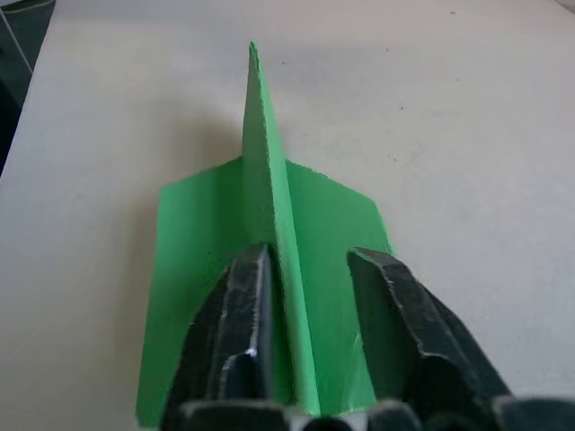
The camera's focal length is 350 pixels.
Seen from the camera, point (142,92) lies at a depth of 19.4 cm.
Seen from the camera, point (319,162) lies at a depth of 16.8 cm.
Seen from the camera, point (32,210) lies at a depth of 14.3 cm.
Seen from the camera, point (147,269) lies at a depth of 13.1 cm.
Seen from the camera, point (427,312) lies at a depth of 6.6 cm.
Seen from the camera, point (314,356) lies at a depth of 10.0 cm.
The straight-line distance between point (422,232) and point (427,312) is 8.8 cm.
